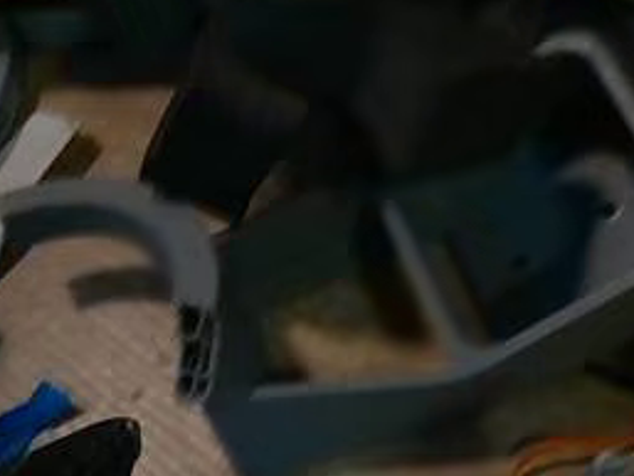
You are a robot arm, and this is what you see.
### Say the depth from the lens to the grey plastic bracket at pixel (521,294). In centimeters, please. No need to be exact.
about 20 cm

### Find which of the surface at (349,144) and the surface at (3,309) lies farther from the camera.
the surface at (3,309)

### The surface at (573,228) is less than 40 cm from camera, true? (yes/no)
yes

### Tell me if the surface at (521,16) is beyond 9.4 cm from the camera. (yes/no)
yes

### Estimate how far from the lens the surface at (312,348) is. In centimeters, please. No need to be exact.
about 21 cm

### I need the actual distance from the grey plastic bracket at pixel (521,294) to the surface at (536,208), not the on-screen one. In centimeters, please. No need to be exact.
about 2 cm

